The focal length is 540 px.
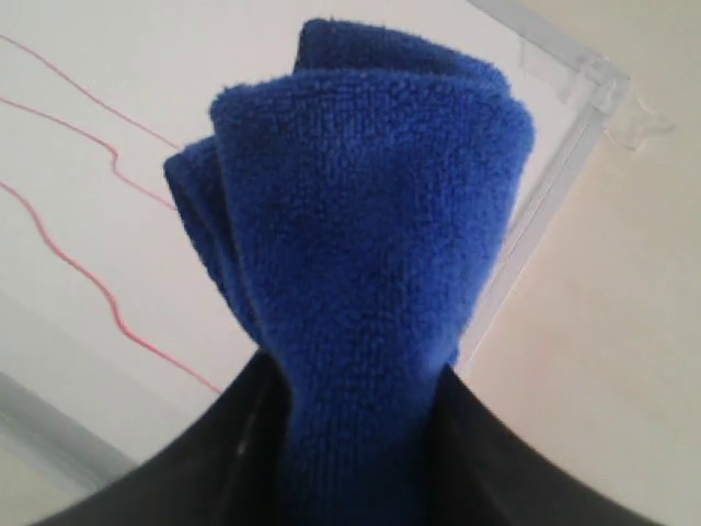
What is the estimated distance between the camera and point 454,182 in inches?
3.58

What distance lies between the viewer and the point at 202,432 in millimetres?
77

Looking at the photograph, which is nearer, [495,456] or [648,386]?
[495,456]

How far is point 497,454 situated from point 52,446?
0.229 m

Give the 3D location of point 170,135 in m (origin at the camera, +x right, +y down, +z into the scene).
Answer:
(-0.086, -0.051, 0.261)

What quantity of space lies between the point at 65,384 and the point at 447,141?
0.718ft

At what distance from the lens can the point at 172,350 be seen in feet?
0.804

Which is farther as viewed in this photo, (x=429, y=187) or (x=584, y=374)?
(x=584, y=374)

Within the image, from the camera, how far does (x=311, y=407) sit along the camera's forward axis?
8.7 centimetres

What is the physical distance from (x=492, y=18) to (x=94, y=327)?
9.79 inches

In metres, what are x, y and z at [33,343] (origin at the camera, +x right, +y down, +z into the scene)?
(-0.139, 0.045, 0.240)

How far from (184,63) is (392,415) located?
0.757 ft

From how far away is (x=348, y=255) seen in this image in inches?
3.47

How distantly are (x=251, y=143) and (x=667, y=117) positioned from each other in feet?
0.903

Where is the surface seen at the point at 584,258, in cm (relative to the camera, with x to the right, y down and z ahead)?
(11.7, 0.8, 27.0)

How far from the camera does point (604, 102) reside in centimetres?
28.1

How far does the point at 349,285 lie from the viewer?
0.088 meters

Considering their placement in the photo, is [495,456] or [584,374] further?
[584,374]

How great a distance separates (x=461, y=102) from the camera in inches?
3.62

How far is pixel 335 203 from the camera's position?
88 mm

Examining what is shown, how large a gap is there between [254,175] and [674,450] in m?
0.267
